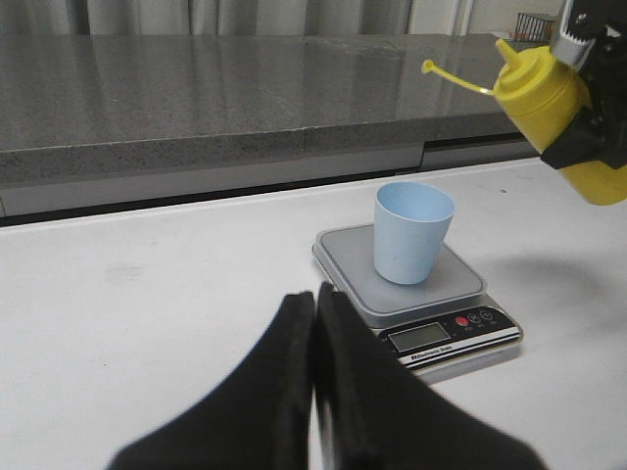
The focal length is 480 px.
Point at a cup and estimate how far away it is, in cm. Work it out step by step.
Location: (412, 211)
Opposite edges: (403, 283), (418, 183)
Span in the image = sqrt((418 - 403)^2 + (283 - 183)^2) = 101 px
Real span ≈ 10.1 cm
Depth = focal length * real span / span in the image = 480 * 10.1 / 101 = 48.0 cm
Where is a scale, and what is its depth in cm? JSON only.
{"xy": [445, 328], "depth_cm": 44.9}
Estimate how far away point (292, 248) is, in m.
0.575
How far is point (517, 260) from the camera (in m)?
0.586
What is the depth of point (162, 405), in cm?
38.0
